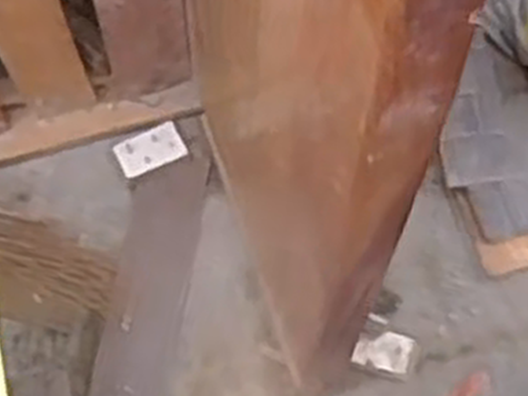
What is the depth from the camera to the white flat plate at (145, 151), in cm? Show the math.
Edges: (117, 164), (182, 136)
Physical size across the line of sight ≈ 9.1 cm
Apparent size = sqrt((182 - 117)^2 + (164 - 136)^2) = 71 px
Focal length ≈ 1090 px
Distance = focal length * physical size / apparent size = 1090 * 9.1 / 71 = 139.7 cm
